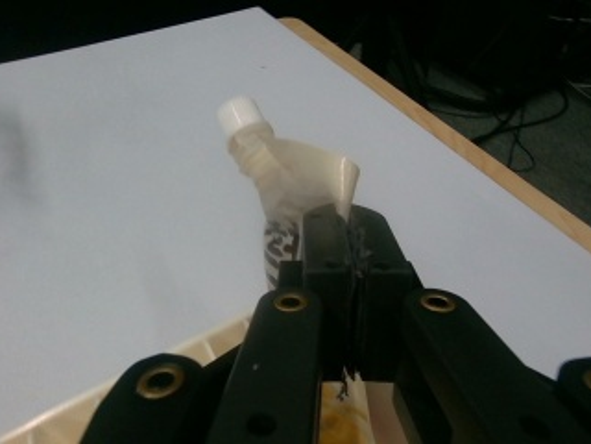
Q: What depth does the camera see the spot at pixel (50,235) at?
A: Approximately 0.320 m
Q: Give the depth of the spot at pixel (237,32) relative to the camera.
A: Approximately 0.567 m
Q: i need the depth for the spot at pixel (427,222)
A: Approximately 0.319 m
